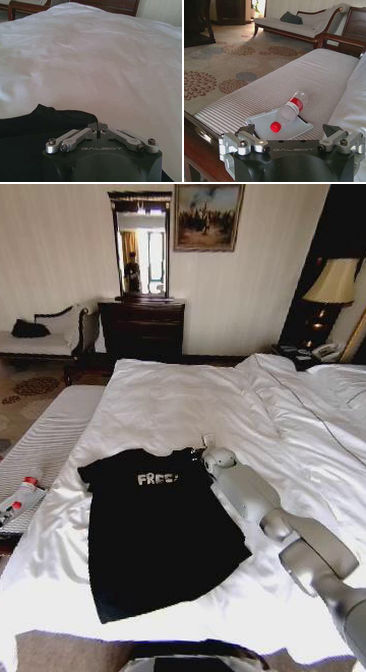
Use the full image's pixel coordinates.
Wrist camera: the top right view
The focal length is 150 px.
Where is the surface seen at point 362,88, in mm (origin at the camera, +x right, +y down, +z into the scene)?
(301, -8, 499)

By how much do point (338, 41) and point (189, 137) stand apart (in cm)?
155.6

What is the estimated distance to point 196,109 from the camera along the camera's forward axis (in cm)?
120.1

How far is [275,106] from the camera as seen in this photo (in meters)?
0.613

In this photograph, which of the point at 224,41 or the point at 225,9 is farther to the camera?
the point at 225,9

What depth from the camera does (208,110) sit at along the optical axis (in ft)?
1.819

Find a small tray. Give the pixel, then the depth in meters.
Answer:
(305, 128), 0.505 meters

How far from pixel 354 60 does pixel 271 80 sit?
90.0cm

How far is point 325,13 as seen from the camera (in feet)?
9.374

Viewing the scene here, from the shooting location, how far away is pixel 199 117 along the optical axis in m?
0.520

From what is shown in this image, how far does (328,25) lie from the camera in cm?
257.4

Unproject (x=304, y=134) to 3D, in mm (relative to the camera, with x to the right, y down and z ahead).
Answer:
(98, 143, 485)

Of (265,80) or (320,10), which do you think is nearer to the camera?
(265,80)

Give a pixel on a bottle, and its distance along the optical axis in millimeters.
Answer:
(291,109), 510 millimeters

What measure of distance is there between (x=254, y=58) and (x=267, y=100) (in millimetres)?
1711

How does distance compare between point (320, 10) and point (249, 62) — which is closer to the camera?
point (249, 62)

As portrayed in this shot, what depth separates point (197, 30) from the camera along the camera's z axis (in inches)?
106.84

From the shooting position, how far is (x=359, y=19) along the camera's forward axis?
2507mm

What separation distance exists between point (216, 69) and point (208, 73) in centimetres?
12.7
